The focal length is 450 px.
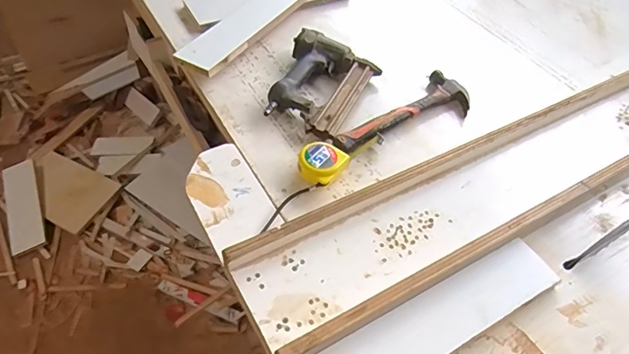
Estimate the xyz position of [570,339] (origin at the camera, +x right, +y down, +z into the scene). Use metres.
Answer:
(0.304, 0.193, 0.538)

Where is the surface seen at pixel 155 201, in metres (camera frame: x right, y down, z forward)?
(-0.552, 0.085, 1.574)

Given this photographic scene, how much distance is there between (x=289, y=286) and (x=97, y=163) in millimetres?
1380

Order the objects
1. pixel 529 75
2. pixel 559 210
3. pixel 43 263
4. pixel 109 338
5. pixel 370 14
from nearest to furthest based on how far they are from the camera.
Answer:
pixel 559 210 < pixel 529 75 < pixel 370 14 < pixel 109 338 < pixel 43 263

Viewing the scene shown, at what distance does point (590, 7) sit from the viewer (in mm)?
1053

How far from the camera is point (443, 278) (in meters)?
0.556

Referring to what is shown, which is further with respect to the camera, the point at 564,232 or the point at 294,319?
the point at 564,232

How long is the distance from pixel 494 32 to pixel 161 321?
1.163 m

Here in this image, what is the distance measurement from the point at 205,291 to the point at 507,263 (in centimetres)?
101.8

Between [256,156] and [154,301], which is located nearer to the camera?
[256,156]

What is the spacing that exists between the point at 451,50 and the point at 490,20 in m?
0.154

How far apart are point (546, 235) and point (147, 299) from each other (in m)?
1.139

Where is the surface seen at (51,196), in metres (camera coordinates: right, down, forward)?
(-0.889, 0.067, 1.530)

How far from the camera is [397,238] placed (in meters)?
0.599

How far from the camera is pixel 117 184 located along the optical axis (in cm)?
158.3

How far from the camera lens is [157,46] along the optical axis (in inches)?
45.65

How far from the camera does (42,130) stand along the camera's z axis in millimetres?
1791

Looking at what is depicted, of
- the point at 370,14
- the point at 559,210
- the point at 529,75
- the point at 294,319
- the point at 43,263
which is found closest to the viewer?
the point at 294,319

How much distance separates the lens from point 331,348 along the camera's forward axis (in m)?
0.500

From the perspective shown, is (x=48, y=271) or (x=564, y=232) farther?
(x=48, y=271)

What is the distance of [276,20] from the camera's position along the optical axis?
0.913 metres

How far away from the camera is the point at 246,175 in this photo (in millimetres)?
681

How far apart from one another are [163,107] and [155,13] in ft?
2.906
